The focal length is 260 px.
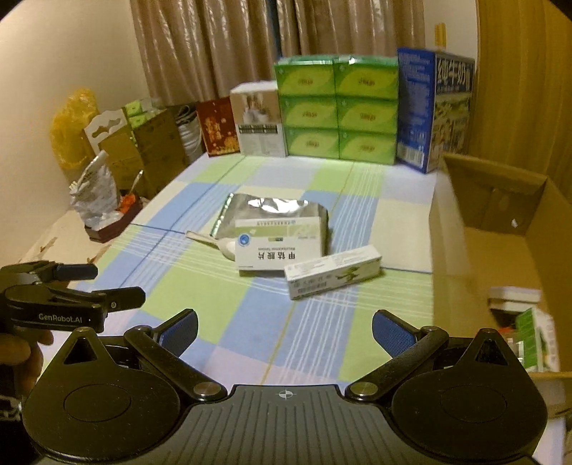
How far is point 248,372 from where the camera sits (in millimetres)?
274

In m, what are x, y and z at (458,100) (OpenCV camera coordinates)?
(0.401, -0.342, 0.457)

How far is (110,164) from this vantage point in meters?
1.08

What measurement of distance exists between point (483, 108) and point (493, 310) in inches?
21.46

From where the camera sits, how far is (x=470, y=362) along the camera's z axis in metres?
0.06

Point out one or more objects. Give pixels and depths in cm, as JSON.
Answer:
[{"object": "silver foil pouch", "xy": [272, 209], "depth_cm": 39.8}, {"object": "open cardboard box", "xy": [493, 222], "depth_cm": 36.0}, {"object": "slimmer white carton", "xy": [333, 277], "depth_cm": 33.5}, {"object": "white plastic scoop", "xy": [218, 243], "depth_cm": 42.3}]

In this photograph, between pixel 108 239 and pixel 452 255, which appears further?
pixel 108 239

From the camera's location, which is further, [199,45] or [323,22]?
[199,45]

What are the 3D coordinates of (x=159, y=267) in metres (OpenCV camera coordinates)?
(-0.211, 0.032, 0.420)

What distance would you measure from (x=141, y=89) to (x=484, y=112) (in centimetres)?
209.9

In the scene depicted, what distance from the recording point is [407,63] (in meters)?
0.41

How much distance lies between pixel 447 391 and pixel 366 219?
41.7cm

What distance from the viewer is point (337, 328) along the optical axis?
305mm

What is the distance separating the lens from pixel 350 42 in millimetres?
1084

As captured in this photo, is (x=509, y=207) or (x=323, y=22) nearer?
(x=509, y=207)

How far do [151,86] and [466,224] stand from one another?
205.5cm

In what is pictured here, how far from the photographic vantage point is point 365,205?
47.3 centimetres

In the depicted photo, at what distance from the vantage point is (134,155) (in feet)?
3.48
